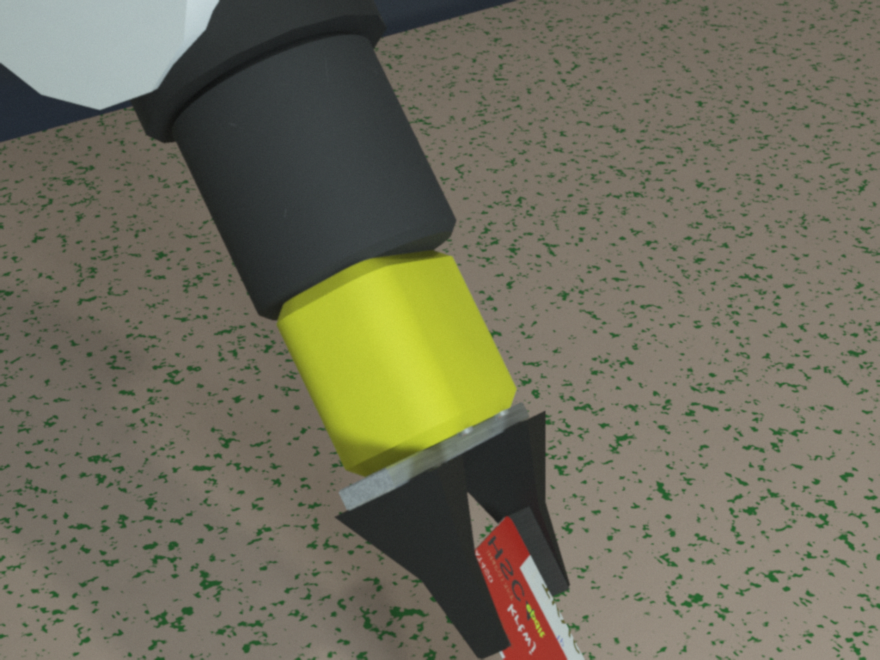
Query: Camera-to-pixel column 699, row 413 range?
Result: Pixel column 699, row 413 appears at a camera distance of 728 millimeters.
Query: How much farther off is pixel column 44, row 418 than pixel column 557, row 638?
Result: Pixel column 44, row 418 is more remote from the camera than pixel column 557, row 638 by 261 millimeters.
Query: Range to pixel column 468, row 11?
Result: The camera sees pixel column 468, row 11 at a depth of 1282 millimeters.
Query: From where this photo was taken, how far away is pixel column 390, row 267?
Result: Seen from the camera, pixel column 390, row 267 lies at a depth of 431 millimeters.
